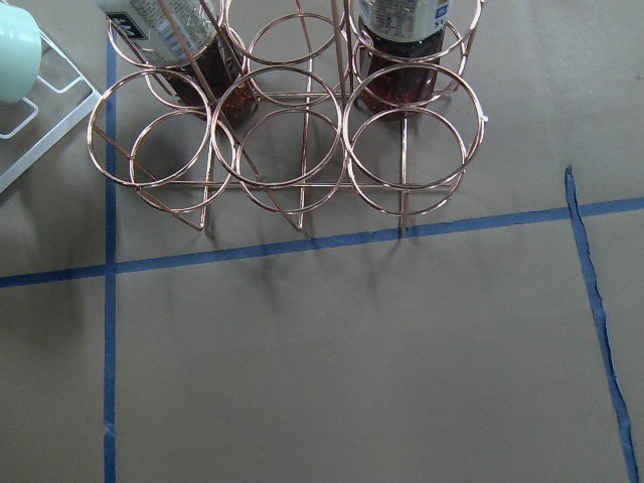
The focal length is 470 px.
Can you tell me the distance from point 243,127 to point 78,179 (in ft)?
0.538

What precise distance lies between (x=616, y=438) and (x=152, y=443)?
358mm

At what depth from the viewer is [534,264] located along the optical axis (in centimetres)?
37.7

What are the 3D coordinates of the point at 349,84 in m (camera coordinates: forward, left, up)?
(0.423, -0.025, 0.145)

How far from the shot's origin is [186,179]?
42.9 centimetres

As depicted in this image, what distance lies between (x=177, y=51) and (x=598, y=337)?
0.375 meters

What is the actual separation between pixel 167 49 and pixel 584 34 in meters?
0.357

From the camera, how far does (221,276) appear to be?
406 millimetres

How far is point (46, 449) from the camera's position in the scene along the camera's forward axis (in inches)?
15.39

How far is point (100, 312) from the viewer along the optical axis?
0.412 m

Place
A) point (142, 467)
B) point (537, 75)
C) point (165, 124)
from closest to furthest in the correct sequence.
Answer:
point (142, 467) → point (537, 75) → point (165, 124)

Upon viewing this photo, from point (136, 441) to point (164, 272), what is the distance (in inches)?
5.55

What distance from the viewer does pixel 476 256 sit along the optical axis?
384mm

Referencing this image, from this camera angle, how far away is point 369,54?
0.341 m

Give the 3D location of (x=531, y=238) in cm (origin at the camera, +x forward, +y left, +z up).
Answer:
(38.2, -17.1, 0.4)

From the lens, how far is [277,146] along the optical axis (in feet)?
1.398

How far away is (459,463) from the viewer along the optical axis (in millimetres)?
352

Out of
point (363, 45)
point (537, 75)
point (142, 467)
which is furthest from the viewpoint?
point (537, 75)

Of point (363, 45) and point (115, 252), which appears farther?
point (115, 252)

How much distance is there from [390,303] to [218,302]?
14.6 cm

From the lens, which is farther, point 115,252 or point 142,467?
point 115,252

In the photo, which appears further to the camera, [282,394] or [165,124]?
[165,124]

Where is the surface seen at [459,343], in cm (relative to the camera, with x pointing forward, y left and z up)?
(37.1, -10.8, -7.9)
